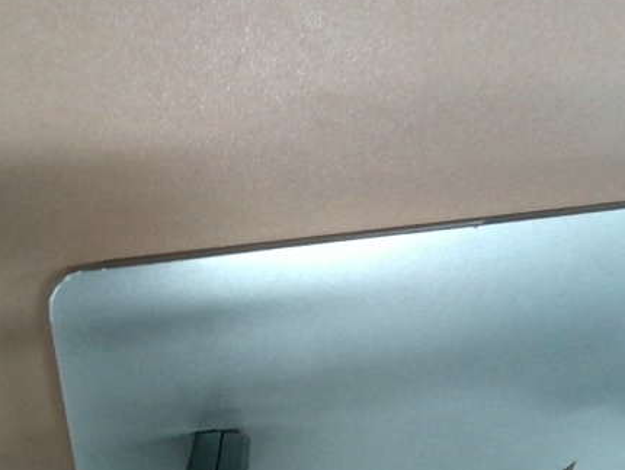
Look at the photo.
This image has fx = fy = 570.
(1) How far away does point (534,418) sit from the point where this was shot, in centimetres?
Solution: 19.8 centimetres
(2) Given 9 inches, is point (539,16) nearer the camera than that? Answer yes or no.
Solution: yes
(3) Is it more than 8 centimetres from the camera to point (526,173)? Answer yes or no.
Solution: yes
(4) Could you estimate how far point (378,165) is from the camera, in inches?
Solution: 6.6 inches
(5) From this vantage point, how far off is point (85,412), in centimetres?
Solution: 14.8 centimetres
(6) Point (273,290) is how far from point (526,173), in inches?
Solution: 3.5 inches
